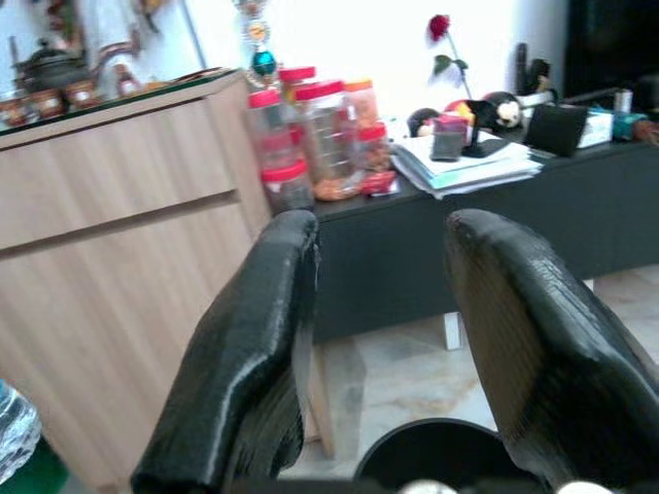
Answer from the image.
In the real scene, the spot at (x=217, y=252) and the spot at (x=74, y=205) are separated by 227 millimeters, point to point.
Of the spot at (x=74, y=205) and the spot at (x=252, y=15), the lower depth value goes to the spot at (x=74, y=205).
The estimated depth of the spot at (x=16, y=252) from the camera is 675 millimeters.
